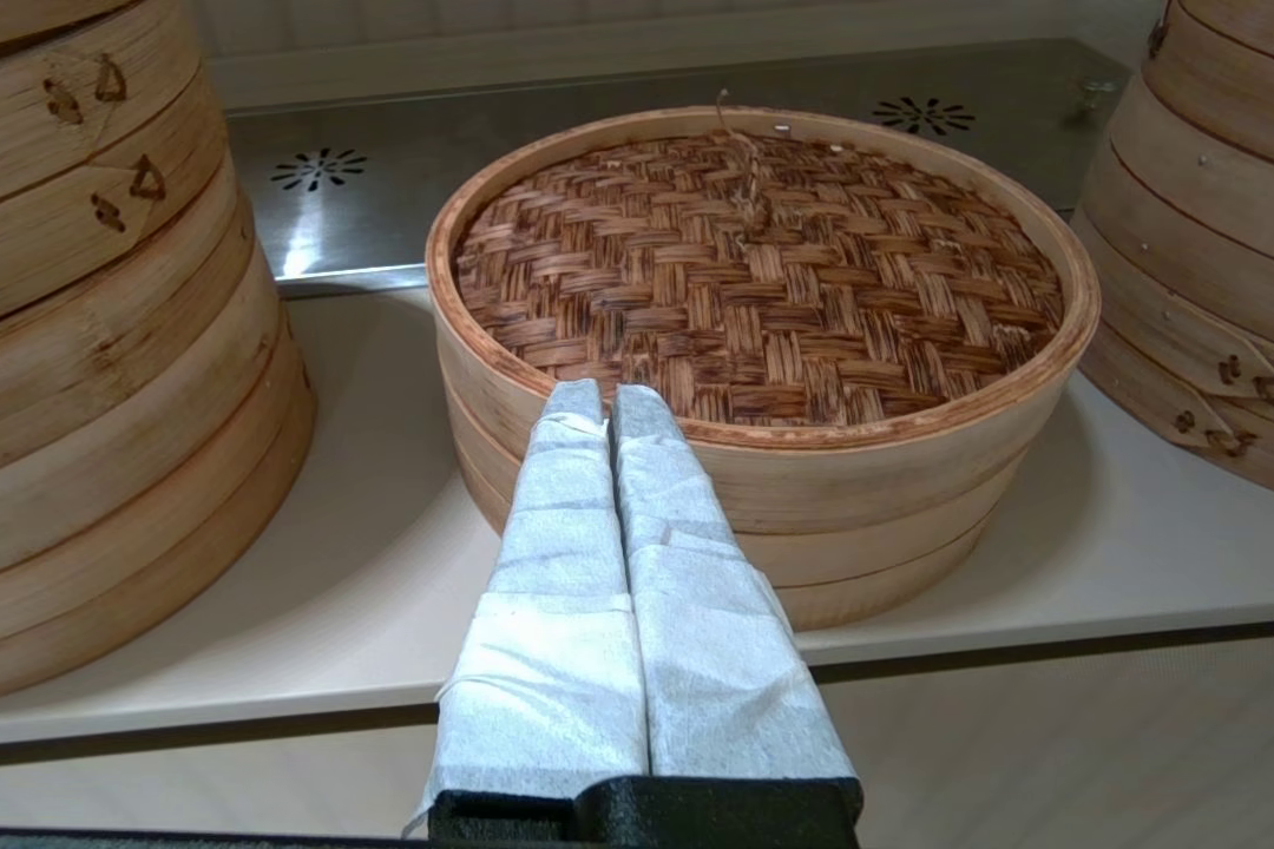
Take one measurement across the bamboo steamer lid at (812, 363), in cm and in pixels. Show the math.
Real span ≈ 24.0 cm
Edges: (431, 241), (1034, 435)
Apparent span = √((1034 - 431)² + (435 - 241)²) = 633 px
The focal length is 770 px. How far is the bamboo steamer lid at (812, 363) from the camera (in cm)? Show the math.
Distance from the camera = focal length × real span / apparent span = 770 × 24.0 / 633 = 29.2 cm
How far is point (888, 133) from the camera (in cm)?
37.4
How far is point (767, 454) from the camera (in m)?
0.235
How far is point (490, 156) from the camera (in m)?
0.647
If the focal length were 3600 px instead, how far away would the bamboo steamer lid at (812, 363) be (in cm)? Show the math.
Distance from the camera = focal length × real span / apparent span = 3600 × 24.0 / 633 = 136.5 cm
